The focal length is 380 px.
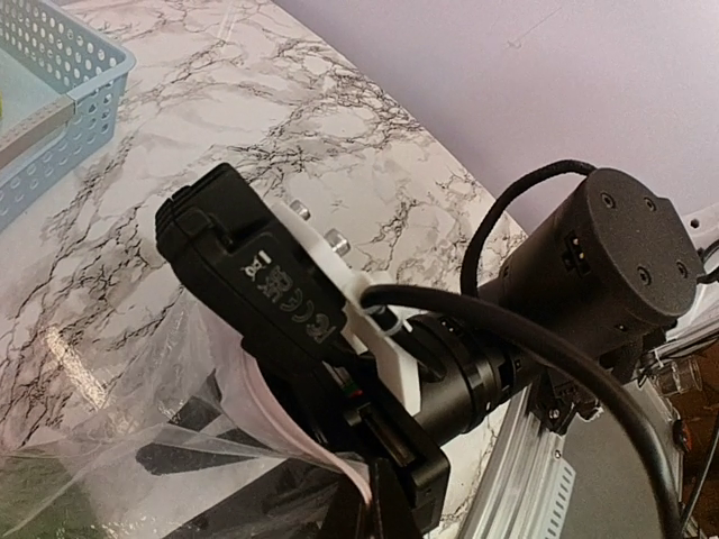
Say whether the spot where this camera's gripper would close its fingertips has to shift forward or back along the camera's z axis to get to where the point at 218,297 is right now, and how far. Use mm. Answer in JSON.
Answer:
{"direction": "back", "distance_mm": 17}

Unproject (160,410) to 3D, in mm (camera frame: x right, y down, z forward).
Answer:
(-125, 81, 197)

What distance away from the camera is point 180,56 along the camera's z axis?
13.41 inches

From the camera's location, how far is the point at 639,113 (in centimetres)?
39.2

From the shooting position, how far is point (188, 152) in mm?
292

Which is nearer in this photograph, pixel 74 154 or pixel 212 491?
pixel 212 491

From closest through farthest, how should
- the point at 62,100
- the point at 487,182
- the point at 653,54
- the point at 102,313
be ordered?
the point at 62,100 < the point at 102,313 < the point at 653,54 < the point at 487,182

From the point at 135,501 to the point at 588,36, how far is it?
2.126 feet

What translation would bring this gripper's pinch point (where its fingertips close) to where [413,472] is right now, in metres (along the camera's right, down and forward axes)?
(0.013, 0.004, 0.008)

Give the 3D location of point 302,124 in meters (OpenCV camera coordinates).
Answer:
(-0.069, -0.166, 0.386)

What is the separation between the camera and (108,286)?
0.212m

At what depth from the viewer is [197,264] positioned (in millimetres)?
70

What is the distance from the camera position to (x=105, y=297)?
20.8 centimetres

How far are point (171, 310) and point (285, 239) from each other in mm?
190

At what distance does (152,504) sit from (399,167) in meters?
0.409

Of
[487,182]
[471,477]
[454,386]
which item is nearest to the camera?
[454,386]

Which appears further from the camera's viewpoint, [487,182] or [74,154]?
[487,182]

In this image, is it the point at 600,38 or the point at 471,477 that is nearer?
the point at 471,477

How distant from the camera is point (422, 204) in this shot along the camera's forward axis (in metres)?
0.426

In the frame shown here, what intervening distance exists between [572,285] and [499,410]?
0.905 feet

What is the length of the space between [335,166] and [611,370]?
1.023 feet

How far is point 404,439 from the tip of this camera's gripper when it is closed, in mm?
21

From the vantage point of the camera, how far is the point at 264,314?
3.24 inches

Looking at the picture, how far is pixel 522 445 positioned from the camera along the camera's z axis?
33.6 centimetres

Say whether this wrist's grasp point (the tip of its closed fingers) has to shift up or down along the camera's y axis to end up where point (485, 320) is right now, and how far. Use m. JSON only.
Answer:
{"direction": "up", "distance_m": 0.043}

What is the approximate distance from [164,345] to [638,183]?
0.265 m

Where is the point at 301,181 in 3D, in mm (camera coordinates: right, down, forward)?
(-61, -90, 346)
